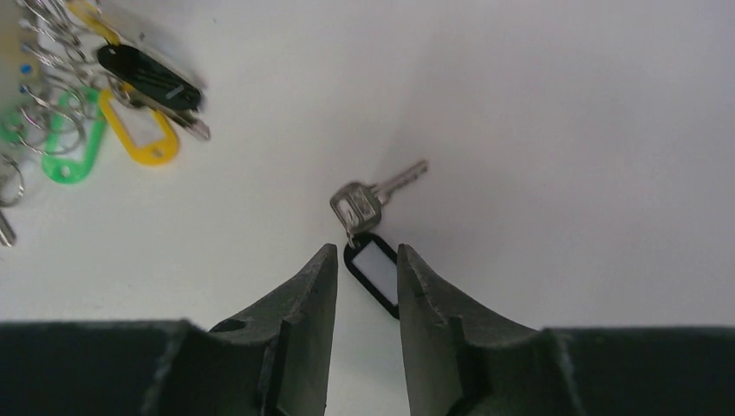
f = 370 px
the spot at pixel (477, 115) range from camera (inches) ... 8
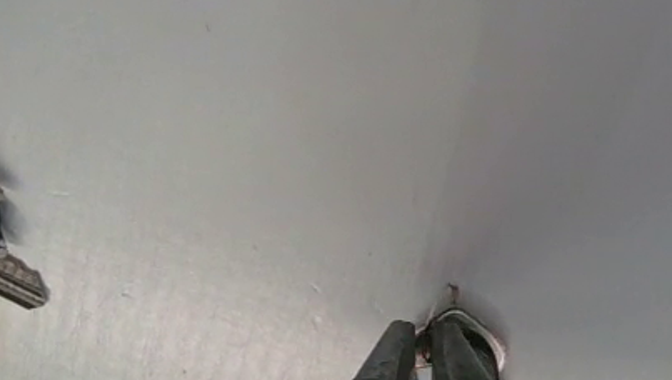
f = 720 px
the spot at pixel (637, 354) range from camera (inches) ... 6
